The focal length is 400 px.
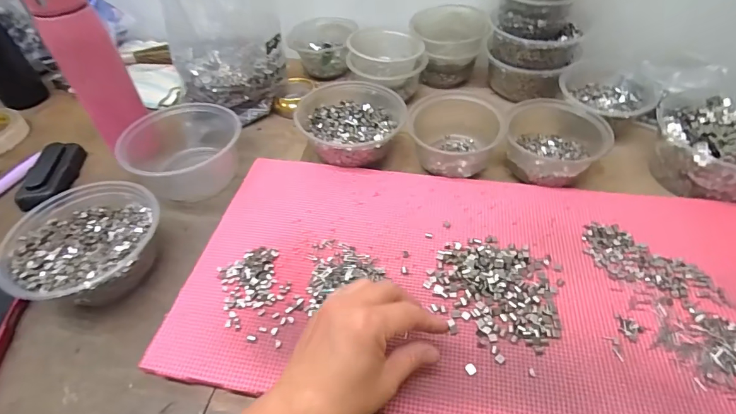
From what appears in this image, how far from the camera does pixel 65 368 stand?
0.351 metres

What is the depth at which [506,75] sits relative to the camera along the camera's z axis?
0.564 meters

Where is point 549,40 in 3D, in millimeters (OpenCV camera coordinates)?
(242, -223, 535)

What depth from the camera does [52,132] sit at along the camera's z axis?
59.0cm

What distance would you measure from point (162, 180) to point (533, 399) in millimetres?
447

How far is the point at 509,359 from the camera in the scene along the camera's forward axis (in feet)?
1.075

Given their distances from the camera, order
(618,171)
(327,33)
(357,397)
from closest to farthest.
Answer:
(357,397)
(618,171)
(327,33)

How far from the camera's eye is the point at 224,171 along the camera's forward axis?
50.7cm

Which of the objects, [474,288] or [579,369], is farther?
[474,288]

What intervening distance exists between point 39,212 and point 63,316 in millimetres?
108

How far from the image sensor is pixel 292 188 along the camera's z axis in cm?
47.0

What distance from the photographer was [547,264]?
386 millimetres

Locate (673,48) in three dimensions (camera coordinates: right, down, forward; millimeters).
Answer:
(450, -234, 593)

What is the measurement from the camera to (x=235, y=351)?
1.107ft

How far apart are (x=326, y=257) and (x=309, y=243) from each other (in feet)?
0.092

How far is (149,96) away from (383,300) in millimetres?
542

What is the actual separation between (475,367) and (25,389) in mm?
380

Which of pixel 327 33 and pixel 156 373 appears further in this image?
pixel 327 33

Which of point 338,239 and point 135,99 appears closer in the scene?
point 338,239

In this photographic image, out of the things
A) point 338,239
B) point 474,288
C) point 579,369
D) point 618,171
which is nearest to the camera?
point 579,369

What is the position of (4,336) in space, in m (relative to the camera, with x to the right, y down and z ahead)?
(-0.332, 0.119, 0.362)

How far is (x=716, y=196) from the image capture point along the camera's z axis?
43.4cm

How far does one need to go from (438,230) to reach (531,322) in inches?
4.94
